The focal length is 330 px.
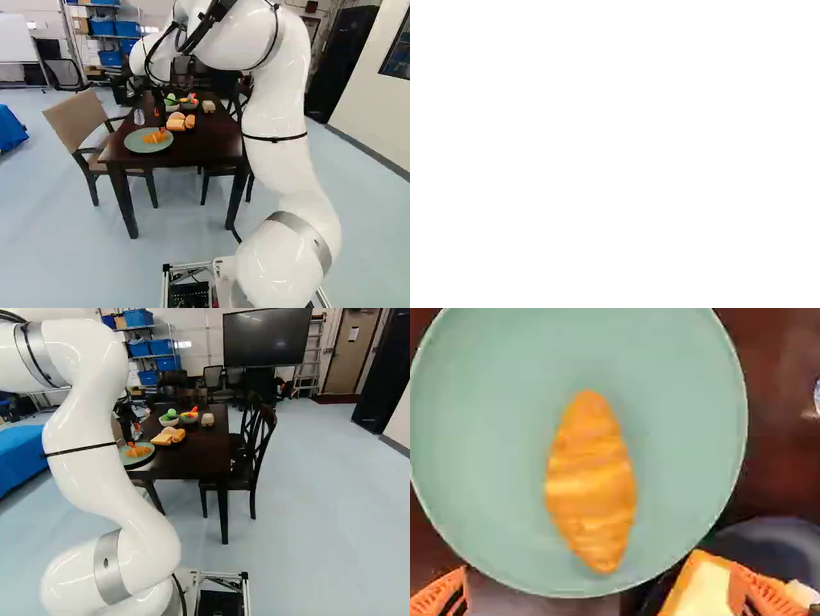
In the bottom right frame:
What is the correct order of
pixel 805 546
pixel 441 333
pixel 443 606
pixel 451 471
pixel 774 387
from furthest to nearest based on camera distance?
pixel 805 546, pixel 774 387, pixel 451 471, pixel 441 333, pixel 443 606

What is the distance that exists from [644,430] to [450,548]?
178 millimetres

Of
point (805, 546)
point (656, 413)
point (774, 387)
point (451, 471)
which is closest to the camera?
point (451, 471)

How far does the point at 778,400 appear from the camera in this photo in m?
0.299

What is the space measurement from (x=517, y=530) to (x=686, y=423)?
157 millimetres

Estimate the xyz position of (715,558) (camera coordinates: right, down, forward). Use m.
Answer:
(0.086, 0.085, 0.279)

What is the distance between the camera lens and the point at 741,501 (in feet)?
1.023

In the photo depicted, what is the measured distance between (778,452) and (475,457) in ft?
0.858

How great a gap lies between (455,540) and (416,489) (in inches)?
1.79

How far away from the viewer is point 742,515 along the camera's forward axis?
0.316 metres

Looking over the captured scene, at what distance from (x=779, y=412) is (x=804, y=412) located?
26mm

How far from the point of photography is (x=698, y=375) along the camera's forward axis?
0.258 metres

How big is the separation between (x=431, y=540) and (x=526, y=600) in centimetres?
9.5

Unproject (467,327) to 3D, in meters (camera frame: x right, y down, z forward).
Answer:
(-0.091, -0.081, 0.205)

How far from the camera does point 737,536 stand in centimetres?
30.9

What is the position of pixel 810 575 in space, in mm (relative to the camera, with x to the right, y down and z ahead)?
(208, 122, 349)

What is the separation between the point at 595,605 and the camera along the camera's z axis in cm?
29.5

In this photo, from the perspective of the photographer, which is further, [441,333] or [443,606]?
[441,333]

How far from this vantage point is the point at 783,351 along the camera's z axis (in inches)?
11.44

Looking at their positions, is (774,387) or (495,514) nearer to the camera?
(495,514)

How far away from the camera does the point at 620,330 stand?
0.235 meters

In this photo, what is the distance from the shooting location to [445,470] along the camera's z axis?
22.2cm

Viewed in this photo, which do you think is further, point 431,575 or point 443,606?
point 431,575
